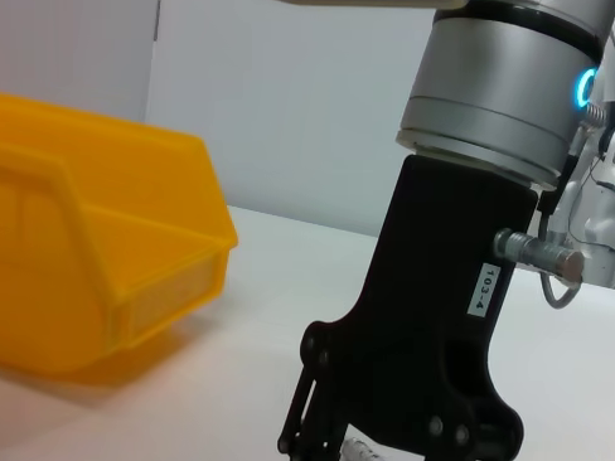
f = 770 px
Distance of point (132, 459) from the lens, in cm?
35.1 cm
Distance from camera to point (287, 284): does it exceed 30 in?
No
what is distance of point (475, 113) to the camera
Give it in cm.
22.8 cm
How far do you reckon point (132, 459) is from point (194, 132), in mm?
555 mm
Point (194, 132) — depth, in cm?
86.1 cm
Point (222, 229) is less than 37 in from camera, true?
Yes
